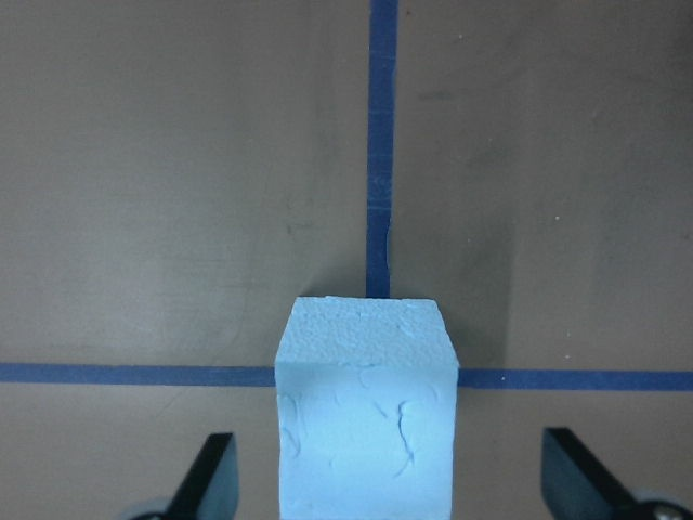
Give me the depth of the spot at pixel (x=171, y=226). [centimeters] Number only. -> 20
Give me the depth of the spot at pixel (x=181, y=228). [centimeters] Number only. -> 20
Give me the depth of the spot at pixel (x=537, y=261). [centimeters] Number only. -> 21
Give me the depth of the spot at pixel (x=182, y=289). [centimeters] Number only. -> 21
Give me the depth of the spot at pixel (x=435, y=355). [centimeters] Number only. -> 16
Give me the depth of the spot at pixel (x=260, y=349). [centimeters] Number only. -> 22
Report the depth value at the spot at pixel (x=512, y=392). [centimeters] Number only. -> 22
